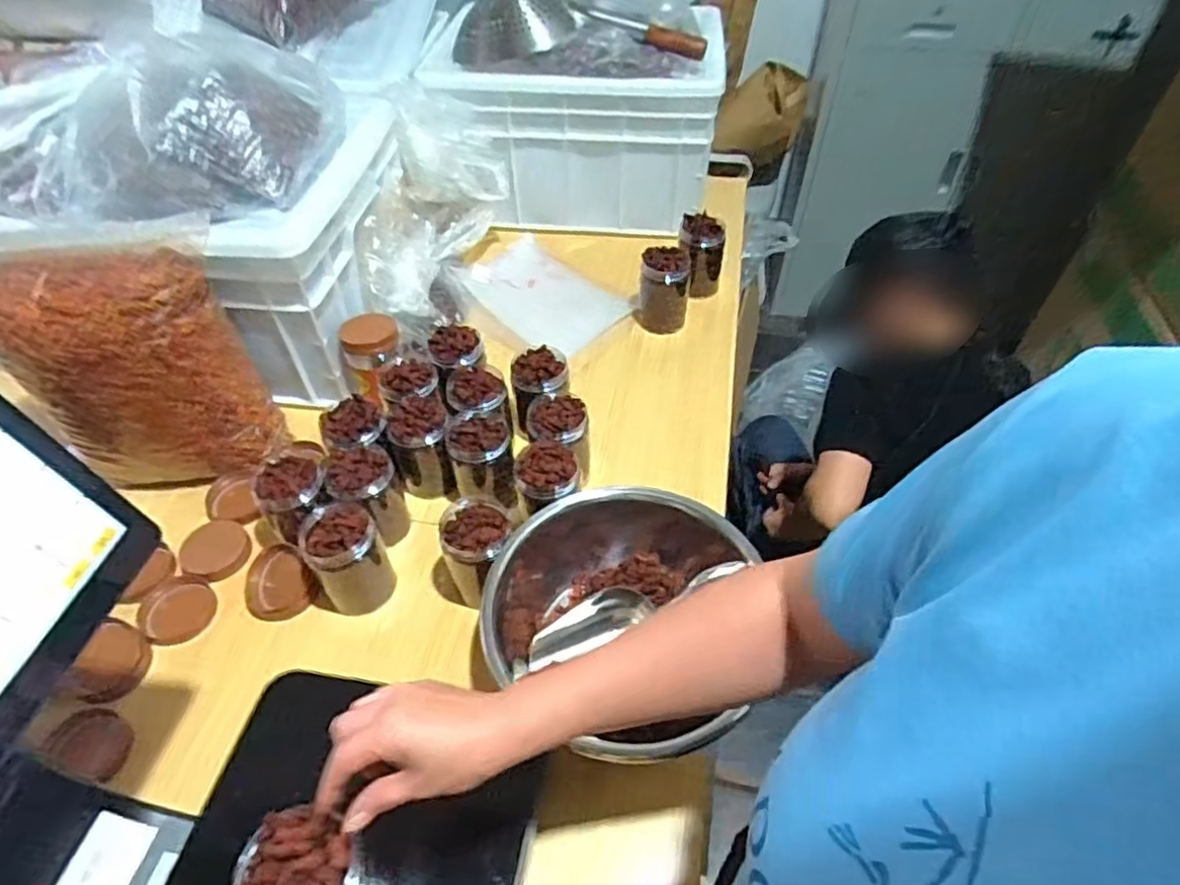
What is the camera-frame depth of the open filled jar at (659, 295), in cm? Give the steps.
Edge pixels: (669, 245), (657, 334)
Real span across the view ≈ 14.8 cm
Span in the image = √((669 − 657)² + (334 − 245)²) = 90 px
Focal length ≈ 670 px
Depth = focal length × real span / span in the image = 670 × 14.8 / 90 = 110.2 cm
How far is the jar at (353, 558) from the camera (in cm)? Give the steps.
Edge pixels: (322, 507), (374, 611)
Real span across the view ≈ 13.5 cm
Span in the image = √((374 − 322)² + (611 − 507)²) = 116 px
Depth = focal length × real span / span in the image = 670 × 13.5 / 116 = 78.0 cm
